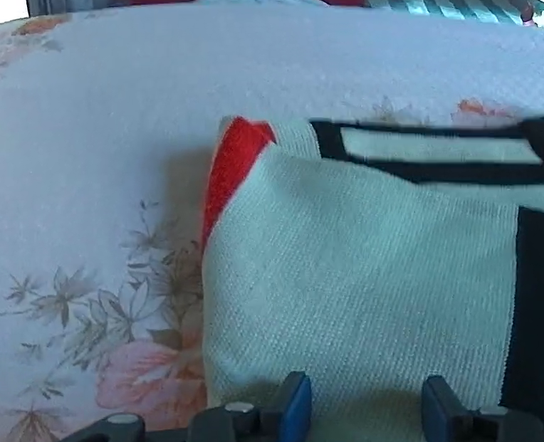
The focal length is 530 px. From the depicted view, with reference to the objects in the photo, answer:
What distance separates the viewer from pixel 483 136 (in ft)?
0.926

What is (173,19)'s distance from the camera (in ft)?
1.515

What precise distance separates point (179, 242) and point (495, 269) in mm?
136

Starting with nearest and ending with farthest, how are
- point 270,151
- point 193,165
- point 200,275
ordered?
point 200,275 < point 270,151 < point 193,165

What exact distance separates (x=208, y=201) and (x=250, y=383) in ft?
0.295

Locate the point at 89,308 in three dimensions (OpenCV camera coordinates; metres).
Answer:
(-0.076, 0.034, 0.208)

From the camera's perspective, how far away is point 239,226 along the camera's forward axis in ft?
0.692

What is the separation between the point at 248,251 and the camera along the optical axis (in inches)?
7.91

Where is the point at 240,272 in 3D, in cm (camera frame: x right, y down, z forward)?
(-1.2, 1.9, 19.3)

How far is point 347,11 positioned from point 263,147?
28.1cm

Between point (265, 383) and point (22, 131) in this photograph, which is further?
point (22, 131)

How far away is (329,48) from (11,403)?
33.0 centimetres

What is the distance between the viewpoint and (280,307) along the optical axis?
0.598 feet

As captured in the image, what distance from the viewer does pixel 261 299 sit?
18.4 centimetres

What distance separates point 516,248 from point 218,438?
0.537 ft

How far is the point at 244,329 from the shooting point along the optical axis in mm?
174

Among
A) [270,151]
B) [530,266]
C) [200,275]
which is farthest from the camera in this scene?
[270,151]

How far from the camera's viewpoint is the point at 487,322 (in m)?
0.174

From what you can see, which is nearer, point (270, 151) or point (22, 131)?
point (270, 151)

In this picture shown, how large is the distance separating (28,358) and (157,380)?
2.21 inches

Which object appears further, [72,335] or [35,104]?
[35,104]

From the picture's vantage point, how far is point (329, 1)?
1257 millimetres

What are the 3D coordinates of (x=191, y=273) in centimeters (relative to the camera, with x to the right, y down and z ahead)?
(-3.4, 2.2, 22.1)
